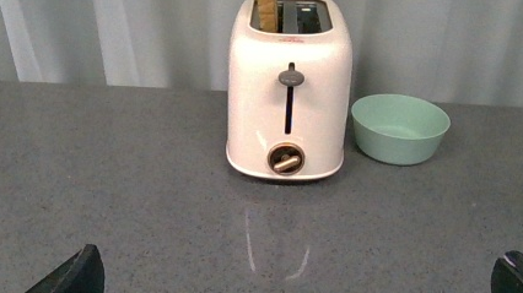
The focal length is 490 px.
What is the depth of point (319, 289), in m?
0.421
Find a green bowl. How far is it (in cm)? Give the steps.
Location: (410, 121)
Endpoints: (355, 129), (447, 129)
Span in pixels = 447 - 355 = 92 px
Actual span ≈ 11.2 cm
Depth = focal length · actual span / span in pixels = 490 · 11.2 / 92 = 59.7 cm
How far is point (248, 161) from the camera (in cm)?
53.6
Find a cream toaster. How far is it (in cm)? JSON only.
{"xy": [290, 75], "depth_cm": 46.0}
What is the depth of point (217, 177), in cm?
57.0
